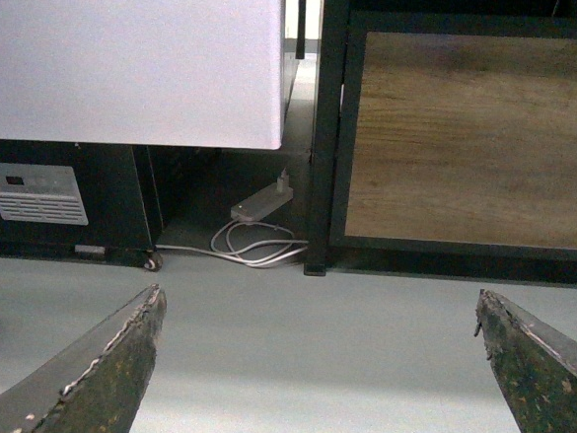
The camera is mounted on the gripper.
Query: what is distance between the spot at x=390, y=147 and the spot at x=60, y=193
[m] Return JSON.
Result: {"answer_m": 0.735}
Query: How far off is the spot at x=113, y=372 from the spot at x=404, y=159 (m)? Return JSON.
Result: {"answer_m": 0.775}
Query: Work out how far the spot at x=574, y=426 is from the camera's viewpoint. [m] Return JSON.
Result: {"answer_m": 0.070}
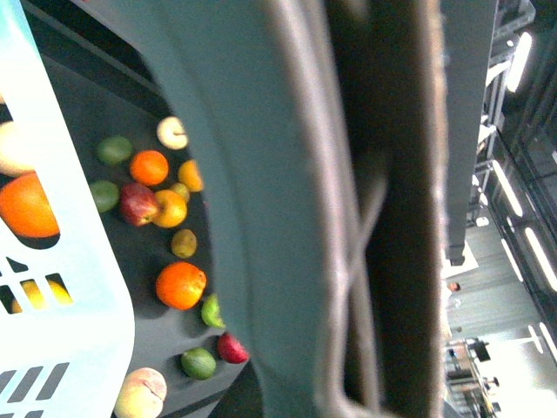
Query: what is distance between the spot at x=164, y=247 and the spot at x=184, y=392
[m] Return JSON.
Result: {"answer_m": 0.300}
Query: How far off is the spot at x=10, y=199 from the spot at x=175, y=215 (m)? Return JSON.
Result: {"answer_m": 0.311}
Query: Work out how far the spot at x=184, y=392 is from the camera's viewpoint. [m] Return JSON.
Result: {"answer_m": 0.681}
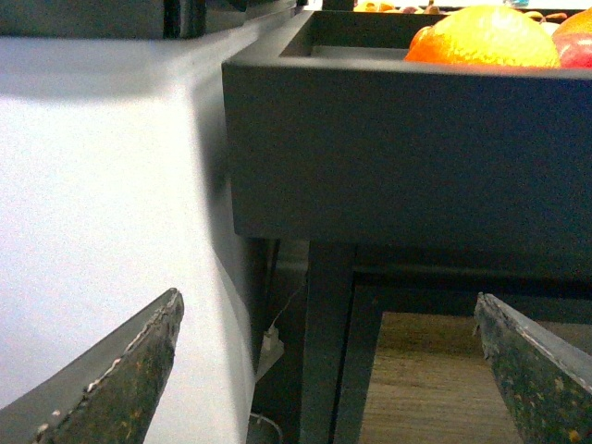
Query: what is distance between the spot at x=75, y=375 and the spot at x=249, y=83
[m] Return JSON.
Result: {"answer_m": 0.125}
Query: How far off is the spot at x=399, y=136 from the spot at x=137, y=415 (m)? Return JSON.
Result: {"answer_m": 0.142}
Query: Work out how far the spot at x=392, y=98 is from the camera's viewpoint. [m] Return JSON.
Result: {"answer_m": 0.155}
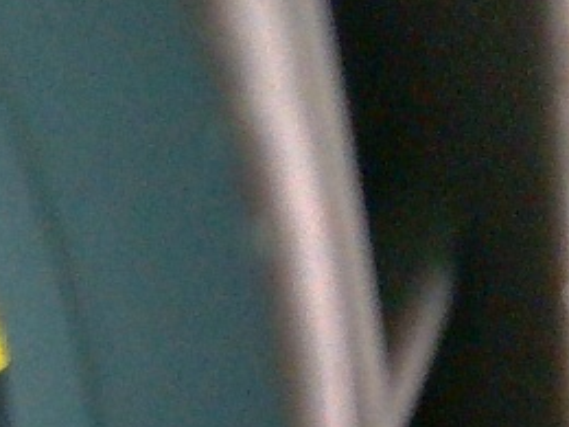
Query: what is distance between the spot at x=88, y=93 and the spot at x=16, y=147
[m] Return JSON.
Result: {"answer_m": 0.008}
Query: How far off is the spot at x=160, y=375 from the spot at x=311, y=235 (m)? Return JSON.
Result: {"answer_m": 0.015}
Query: Work out how far the spot at x=160, y=375 is from the camera's viewpoint. [m] Return JSON.
Result: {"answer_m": 0.063}
